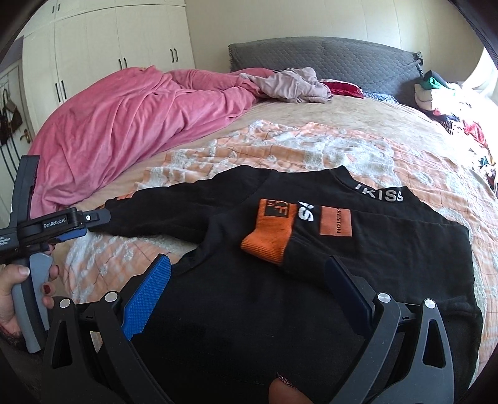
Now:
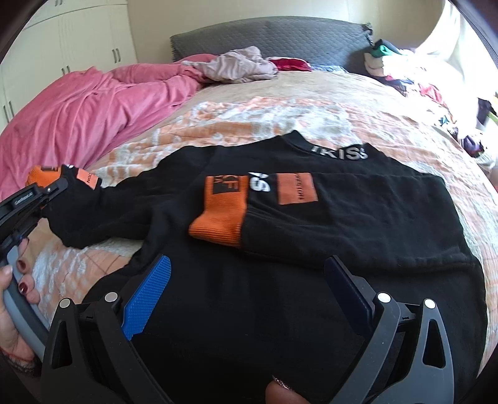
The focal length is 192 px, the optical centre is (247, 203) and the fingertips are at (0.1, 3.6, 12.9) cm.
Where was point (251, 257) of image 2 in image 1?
[288, 275]
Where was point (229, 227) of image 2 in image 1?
[275, 248]
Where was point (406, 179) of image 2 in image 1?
[432, 226]
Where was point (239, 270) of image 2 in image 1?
[276, 284]
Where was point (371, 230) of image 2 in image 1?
[391, 269]
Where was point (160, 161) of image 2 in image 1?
[217, 174]
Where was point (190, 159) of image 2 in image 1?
[245, 178]
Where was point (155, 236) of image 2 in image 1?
[208, 242]
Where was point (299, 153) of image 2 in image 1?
[344, 189]
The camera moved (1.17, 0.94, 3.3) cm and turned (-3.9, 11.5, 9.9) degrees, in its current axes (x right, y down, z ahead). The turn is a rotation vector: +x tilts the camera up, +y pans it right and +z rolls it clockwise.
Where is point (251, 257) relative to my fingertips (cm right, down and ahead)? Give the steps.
In image 1: (288, 275)
Lens distortion: small
With the camera's turn undone = (288, 275) rotated by (3.9, -11.5, -9.9) degrees = (259, 254)
Disparity in x = 259 − 251 = 8 px, too small to triangulate
Depth by eye ≈ 15.9 cm
Right of the camera = (x − centre x) × depth ÷ focal length = (251 − 247) × 15.9 ÷ 192 = 0.3 cm
Down from the camera = (y − centre y) × depth ÷ focal length = (257 − 203) × 15.9 ÷ 192 = 4.5 cm
Offset = (right, down, depth) − fingertips = (0.3, 4.5, 15.9) − (0.1, 3.6, 12.9) = (0.2, 0.9, 3.0) cm
Between the fingers? no
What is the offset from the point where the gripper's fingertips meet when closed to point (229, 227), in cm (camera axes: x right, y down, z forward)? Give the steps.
In image 1: (275, 248)
Lens distortion: too large to triangulate
Depth by eye ≈ 16.9 cm
Right of the camera = (x − centre x) × depth ÷ focal length = (229 − 247) × 16.9 ÷ 192 = -1.6 cm
Down from the camera = (y − centre y) × depth ÷ focal length = (227 − 203) × 16.9 ÷ 192 = 2.1 cm
Offset = (right, down, depth) − fingertips = (-1.6, 2.1, 16.9) − (0.1, 3.6, 12.9) = (-1.7, -1.5, 4.0) cm
Between the fingers? no
